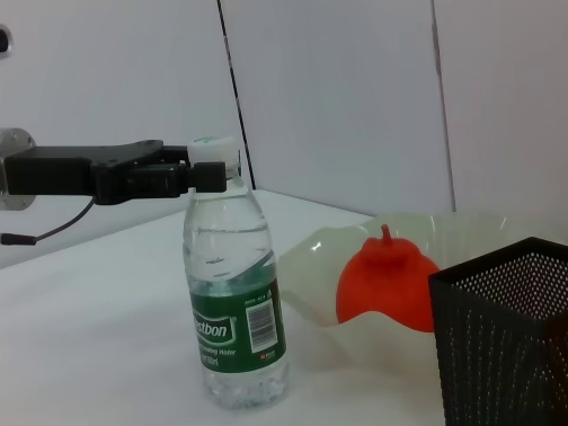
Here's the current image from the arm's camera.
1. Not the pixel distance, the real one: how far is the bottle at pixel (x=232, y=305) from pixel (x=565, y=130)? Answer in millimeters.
roughly 308 millimeters
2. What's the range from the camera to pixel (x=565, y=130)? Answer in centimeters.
It's roughly 55.2 centimeters from the lens.
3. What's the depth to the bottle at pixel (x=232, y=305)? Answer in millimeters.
Somewhere near 432 millimeters.
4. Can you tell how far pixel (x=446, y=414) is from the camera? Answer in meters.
Roughly 0.362 meters from the viewpoint.
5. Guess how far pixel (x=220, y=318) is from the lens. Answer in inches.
Looks like 17.2 inches.
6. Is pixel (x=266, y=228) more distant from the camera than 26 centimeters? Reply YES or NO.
YES
